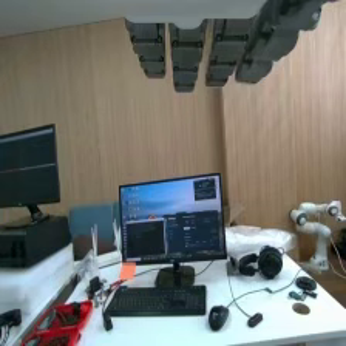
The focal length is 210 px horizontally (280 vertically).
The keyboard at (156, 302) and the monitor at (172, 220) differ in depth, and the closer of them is the keyboard.
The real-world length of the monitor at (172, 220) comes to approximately 21 inches.
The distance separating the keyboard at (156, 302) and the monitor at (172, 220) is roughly 12 inches.
